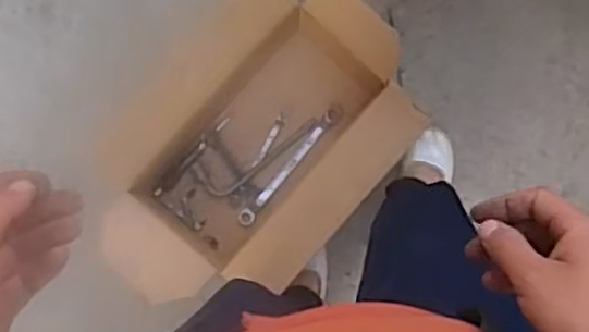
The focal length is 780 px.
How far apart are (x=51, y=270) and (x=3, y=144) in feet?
3.290

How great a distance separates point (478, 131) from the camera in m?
1.417

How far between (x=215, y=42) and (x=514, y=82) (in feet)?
1.895

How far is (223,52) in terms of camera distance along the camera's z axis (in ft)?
3.880

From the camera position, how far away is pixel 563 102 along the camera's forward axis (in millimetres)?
1446

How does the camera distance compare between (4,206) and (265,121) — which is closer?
(4,206)

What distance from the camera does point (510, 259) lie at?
445mm

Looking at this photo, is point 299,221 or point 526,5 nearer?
point 299,221

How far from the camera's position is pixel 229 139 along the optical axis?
4.587ft

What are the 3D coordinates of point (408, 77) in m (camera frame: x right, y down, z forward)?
(0.214, -0.164, 1.433)

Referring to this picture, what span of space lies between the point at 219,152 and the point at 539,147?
0.602 metres

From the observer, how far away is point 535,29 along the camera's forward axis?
4.544 feet

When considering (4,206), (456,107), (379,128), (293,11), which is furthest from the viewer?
(456,107)

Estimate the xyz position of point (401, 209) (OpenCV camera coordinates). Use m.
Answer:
(0.127, 0.051, 0.924)

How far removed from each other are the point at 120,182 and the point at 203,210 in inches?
8.99

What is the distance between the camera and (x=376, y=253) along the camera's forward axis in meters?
0.885

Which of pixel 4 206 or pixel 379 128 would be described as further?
pixel 379 128

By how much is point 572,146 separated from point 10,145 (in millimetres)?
1021

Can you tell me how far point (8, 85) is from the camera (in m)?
1.400

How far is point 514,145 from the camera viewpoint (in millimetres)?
1444

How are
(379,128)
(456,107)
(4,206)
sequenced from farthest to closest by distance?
(456,107) → (379,128) → (4,206)

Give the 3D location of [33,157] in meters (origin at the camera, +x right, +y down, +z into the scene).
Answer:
(-0.437, -0.017, 1.365)

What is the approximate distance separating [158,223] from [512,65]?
690mm
